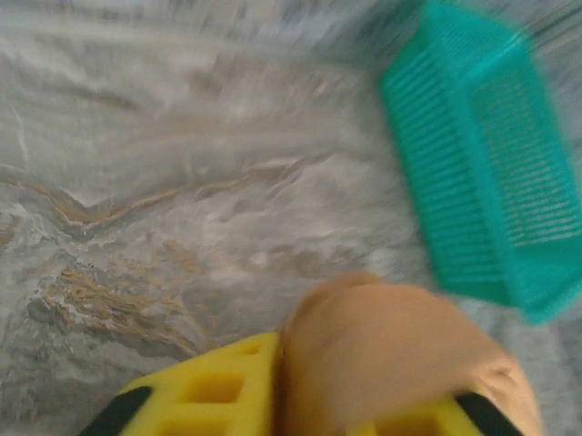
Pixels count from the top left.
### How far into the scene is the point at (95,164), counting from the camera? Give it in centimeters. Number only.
24.7

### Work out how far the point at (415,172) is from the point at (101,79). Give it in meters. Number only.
0.330

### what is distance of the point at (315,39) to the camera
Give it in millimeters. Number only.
405

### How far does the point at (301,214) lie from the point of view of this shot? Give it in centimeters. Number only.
33.9

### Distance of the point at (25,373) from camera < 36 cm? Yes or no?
yes

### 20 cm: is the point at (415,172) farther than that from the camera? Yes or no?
yes

